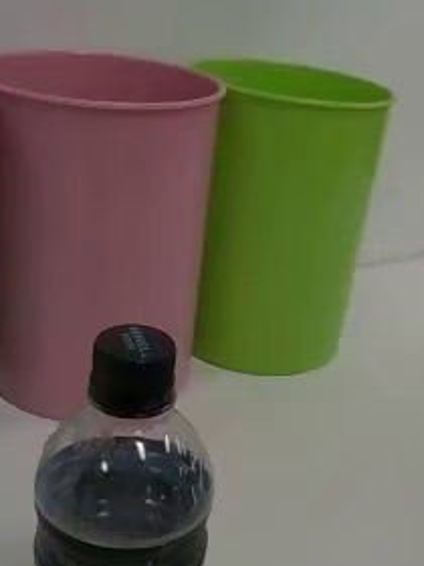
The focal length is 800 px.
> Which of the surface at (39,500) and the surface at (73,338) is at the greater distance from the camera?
the surface at (73,338)
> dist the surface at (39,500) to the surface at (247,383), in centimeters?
34.3 cm
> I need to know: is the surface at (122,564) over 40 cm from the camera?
no
